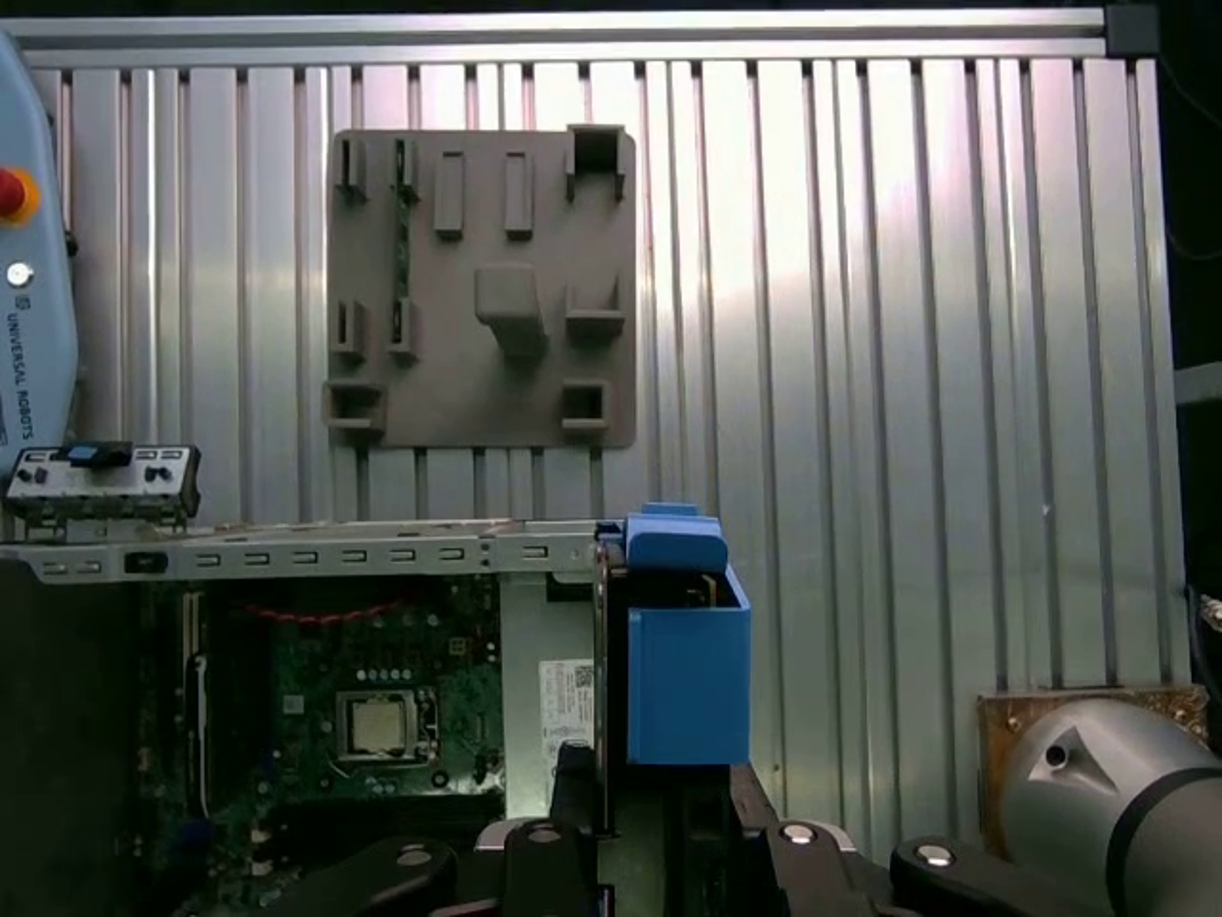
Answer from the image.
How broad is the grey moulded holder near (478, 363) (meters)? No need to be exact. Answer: 0.21m.
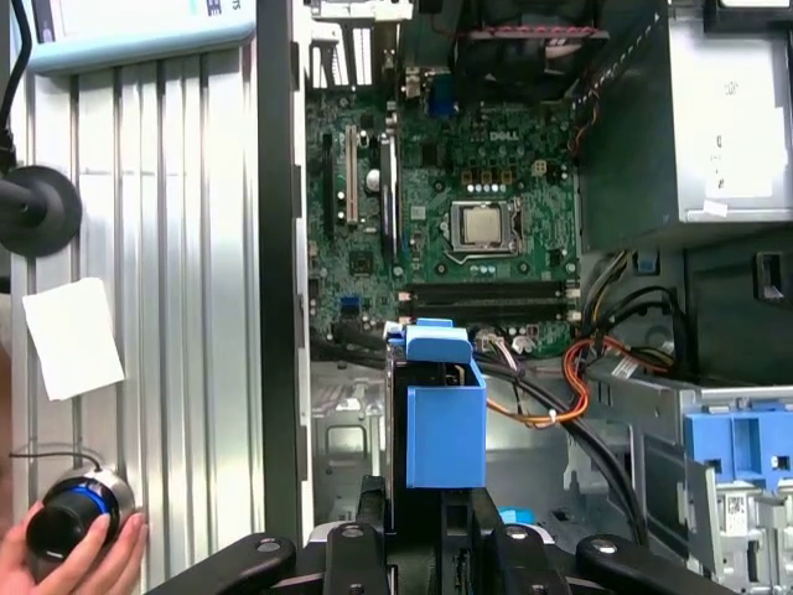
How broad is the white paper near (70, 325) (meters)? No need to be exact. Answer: 0.07m.
